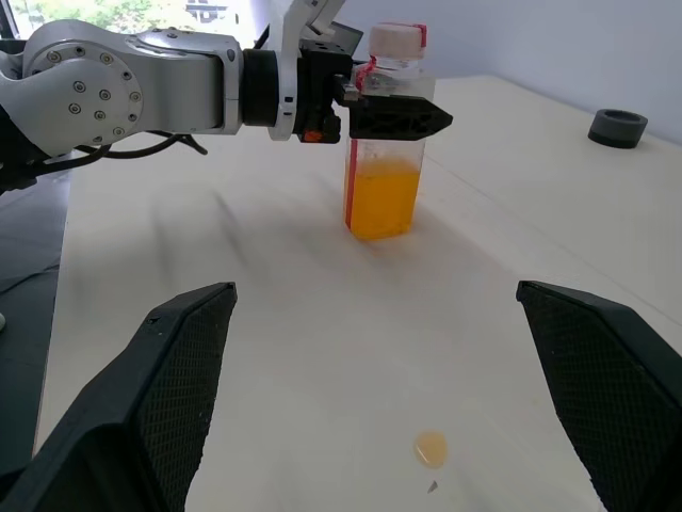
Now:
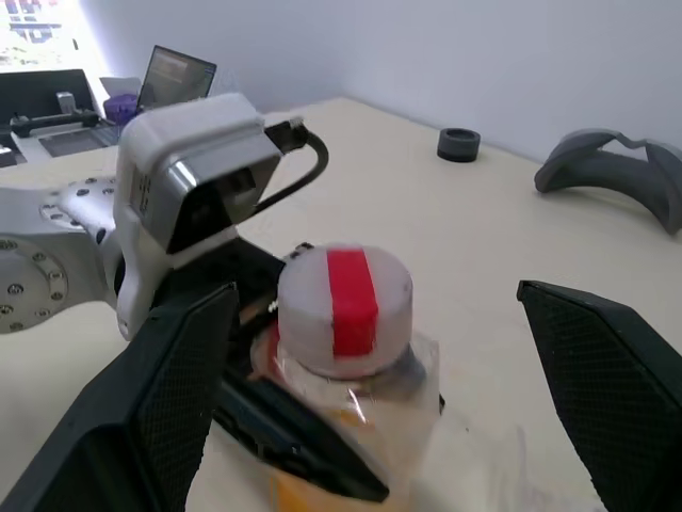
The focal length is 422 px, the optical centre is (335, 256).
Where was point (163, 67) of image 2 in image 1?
hidden
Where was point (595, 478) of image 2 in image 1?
on the gripper
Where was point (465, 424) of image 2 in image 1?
hidden
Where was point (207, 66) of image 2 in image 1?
[353, 40]
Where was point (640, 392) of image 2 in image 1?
on the gripper
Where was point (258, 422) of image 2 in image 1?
moved
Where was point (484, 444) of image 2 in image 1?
hidden
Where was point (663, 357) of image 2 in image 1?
on the gripper
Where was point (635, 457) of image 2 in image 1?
on the gripper
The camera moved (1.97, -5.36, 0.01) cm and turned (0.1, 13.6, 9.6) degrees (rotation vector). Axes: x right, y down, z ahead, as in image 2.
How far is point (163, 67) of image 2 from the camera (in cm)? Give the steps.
In image 1: hidden, so can't triangulate
Depth: about 107.3 cm
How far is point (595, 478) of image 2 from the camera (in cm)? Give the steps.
In image 1: it moves with the camera, so can't triangulate
Depth: about 7.4 cm
